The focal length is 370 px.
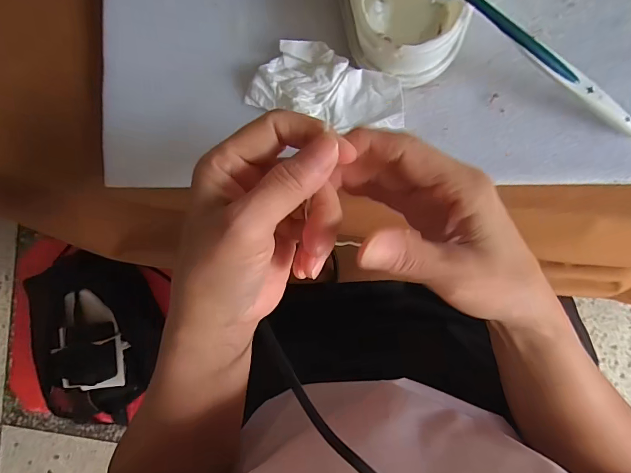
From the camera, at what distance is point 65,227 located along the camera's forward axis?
0.409 meters

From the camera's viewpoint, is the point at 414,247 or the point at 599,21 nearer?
the point at 414,247

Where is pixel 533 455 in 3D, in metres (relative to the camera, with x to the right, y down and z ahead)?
(0.120, 0.121, 0.205)

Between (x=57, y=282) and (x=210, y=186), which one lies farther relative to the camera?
(x=57, y=282)

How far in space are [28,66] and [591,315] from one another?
1.147 metres

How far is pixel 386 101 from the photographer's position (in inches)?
10.34

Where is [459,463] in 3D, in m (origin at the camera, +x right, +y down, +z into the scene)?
(0.075, 0.119, 0.194)

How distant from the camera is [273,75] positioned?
26.5 centimetres

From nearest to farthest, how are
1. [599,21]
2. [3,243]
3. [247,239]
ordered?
1. [247,239]
2. [599,21]
3. [3,243]

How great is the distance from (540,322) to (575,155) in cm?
13.4

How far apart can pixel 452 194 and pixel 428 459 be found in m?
0.137

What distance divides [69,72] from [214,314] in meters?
0.331

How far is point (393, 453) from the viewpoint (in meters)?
0.193

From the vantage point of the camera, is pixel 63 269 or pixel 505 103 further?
pixel 63 269

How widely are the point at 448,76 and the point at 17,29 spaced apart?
0.365m

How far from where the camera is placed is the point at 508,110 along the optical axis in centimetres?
26.1

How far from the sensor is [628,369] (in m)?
0.900

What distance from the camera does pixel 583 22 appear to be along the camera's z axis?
0.254m

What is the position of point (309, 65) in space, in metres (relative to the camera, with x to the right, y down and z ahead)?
(-0.004, -0.127, 0.275)

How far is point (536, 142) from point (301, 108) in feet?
0.546

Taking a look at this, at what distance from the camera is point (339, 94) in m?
0.266

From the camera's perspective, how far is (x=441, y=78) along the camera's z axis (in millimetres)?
269

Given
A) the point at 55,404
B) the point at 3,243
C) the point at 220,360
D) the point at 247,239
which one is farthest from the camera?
the point at 3,243
